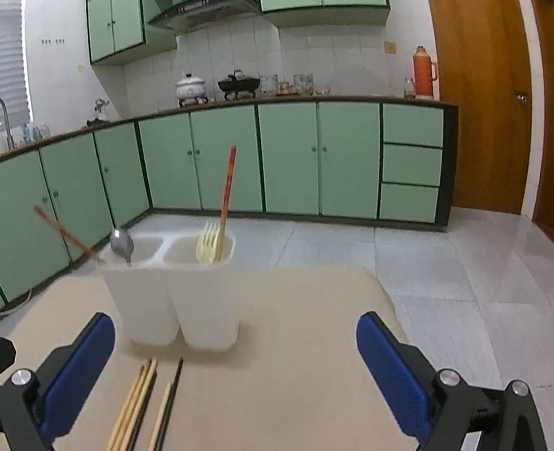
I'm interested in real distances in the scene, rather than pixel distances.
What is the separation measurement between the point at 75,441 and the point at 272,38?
7.790 feet

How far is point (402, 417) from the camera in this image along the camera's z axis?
7.0 cm

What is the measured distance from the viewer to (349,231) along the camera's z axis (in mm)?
1742

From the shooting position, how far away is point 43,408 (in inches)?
1.87

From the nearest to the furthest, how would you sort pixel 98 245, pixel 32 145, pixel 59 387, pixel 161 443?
1. pixel 59 387
2. pixel 161 443
3. pixel 32 145
4. pixel 98 245

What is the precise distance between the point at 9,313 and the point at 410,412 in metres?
1.706

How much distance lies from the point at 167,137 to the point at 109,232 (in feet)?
2.512

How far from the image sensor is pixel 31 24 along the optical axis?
1.202 m

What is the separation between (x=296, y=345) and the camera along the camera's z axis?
1.065ft

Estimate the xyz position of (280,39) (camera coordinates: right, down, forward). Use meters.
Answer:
(0.071, -1.386, 1.897)

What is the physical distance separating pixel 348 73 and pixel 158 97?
5.371 ft

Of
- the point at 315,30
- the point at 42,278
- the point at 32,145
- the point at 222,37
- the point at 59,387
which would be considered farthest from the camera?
the point at 222,37

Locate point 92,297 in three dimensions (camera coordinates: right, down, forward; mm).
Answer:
(-297, 118, 402)

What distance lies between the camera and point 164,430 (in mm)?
214

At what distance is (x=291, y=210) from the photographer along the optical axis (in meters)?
1.884

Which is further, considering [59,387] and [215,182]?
[215,182]

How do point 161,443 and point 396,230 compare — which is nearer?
point 161,443

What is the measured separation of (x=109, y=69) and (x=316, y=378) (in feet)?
9.353

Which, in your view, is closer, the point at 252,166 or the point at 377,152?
the point at 377,152

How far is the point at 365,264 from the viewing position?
4.609 feet

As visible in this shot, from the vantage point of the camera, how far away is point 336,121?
1.574 metres

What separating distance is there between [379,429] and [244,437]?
12.5 cm

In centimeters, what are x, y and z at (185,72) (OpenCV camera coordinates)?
(-73.0, -130.6, 217.2)
